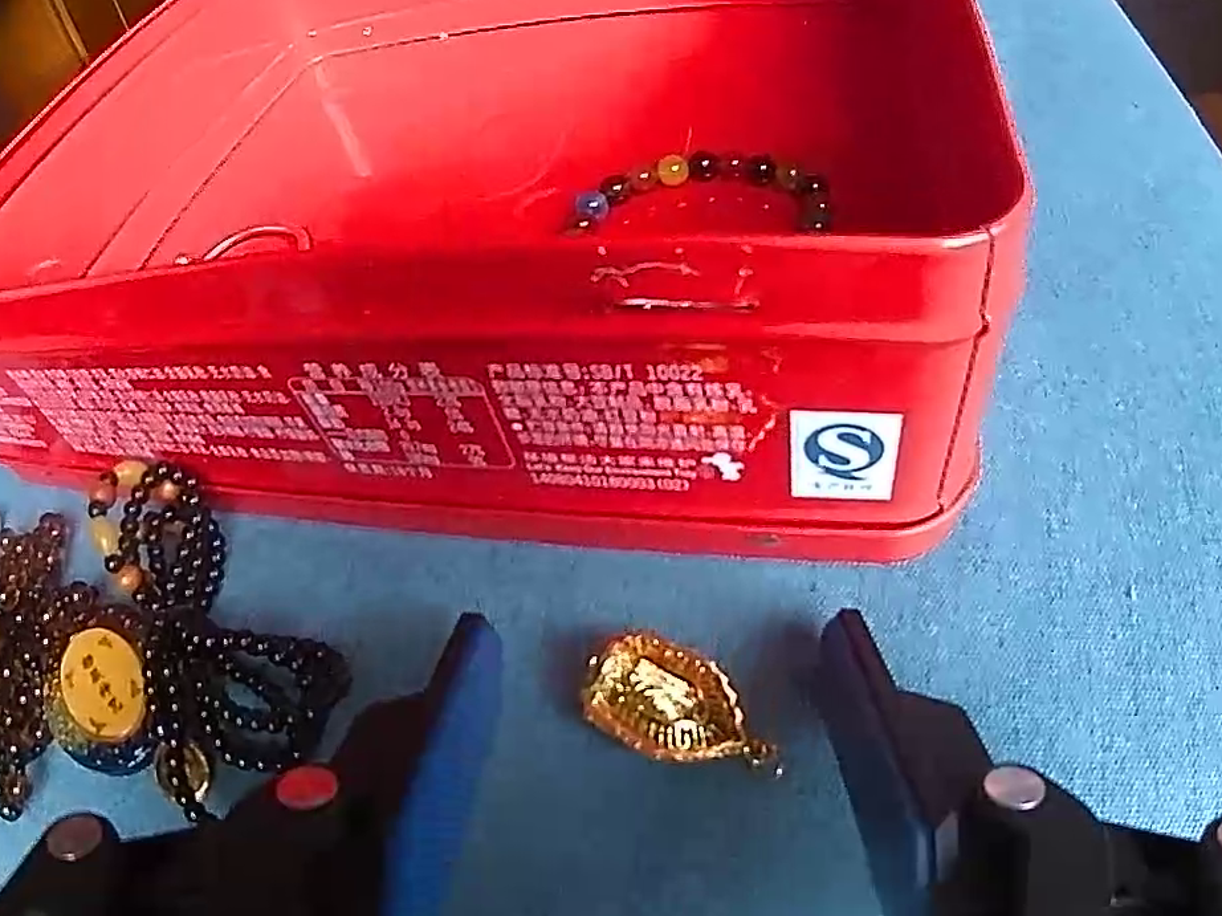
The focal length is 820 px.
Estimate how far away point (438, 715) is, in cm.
8.7
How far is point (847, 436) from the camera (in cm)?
10.6
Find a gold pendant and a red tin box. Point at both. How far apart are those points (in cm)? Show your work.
Gold pendant: at (673, 699), depth: about 11.5 cm
Red tin box: at (445, 418), depth: about 11.6 cm
Offset in the image plane: about 5.3 cm
Depth offset = 11.6 - 11.5 = 0.1 cm
Distance = sqrt(offset in the image plane^2 + depth offset^2) = sqrt(5.3^2 + 0.1^2) = 5.3 cm
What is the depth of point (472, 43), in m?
0.281
